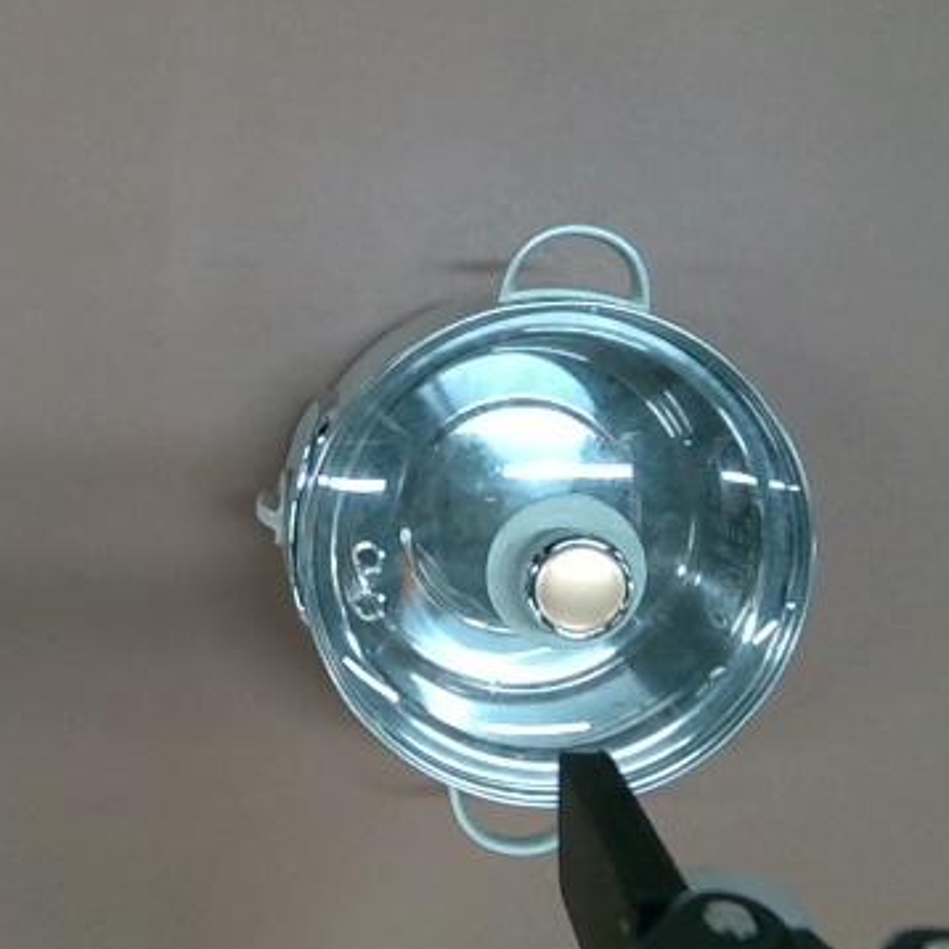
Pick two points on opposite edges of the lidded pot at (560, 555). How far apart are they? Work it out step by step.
True size ~ 24.0 cm
Edges: (355, 711), (742, 376)
Apparent size = sqrt((742 - 355)**2 + (711 - 376)**2) = 512 px
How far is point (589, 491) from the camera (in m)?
0.553
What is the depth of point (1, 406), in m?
0.609
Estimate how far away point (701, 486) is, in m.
0.532
